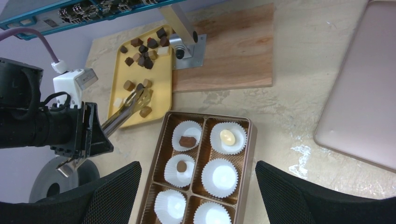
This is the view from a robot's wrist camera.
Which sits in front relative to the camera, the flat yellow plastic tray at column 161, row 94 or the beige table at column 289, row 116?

beige table

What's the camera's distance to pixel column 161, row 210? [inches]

17.0

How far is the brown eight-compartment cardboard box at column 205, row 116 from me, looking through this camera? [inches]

16.8

